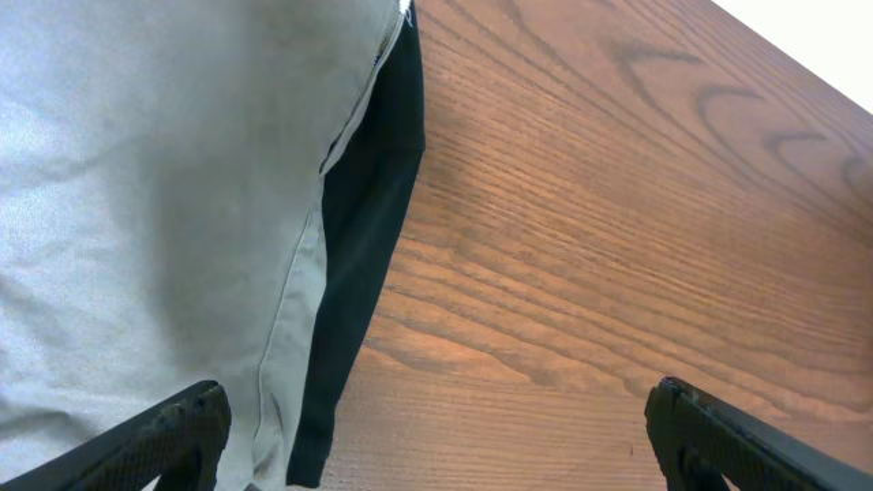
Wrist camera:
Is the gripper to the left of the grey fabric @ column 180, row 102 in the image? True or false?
False

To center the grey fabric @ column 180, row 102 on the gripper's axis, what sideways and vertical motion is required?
0.108 metres left, 0.045 metres up

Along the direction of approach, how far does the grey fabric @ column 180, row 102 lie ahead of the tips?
0.119 metres

